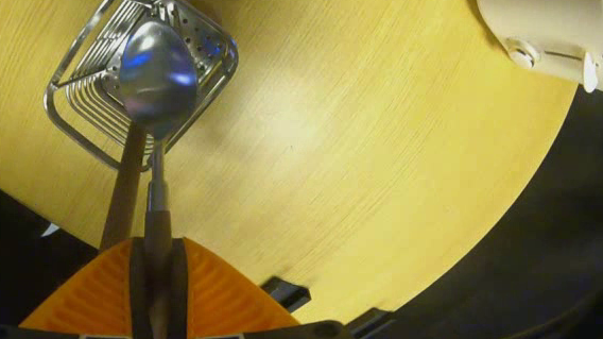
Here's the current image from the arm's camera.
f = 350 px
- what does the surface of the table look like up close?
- it has a fine, streaky wood grain running across it.
- Can you tell me which is farther away, the surface at 367,222 or the wooden table near 345,32?
- the surface at 367,222
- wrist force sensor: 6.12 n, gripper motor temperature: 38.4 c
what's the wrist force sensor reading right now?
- 6.12 n
- is the surface at 357,37 closer than 5 in to the camera
Answer yes or no.
- no
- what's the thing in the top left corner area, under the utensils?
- it's a metal wire rack or basket, like a utensil holder.
- Given the surface at 271,253 and the surface at 31,120, return the one farther from the camera.
- the surface at 271,253
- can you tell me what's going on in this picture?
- an orange gripper is at a rounded yellowish wooden table, with a spoon and another long-handled utensil over a metal wire rack and part of a whitish object at the top right.
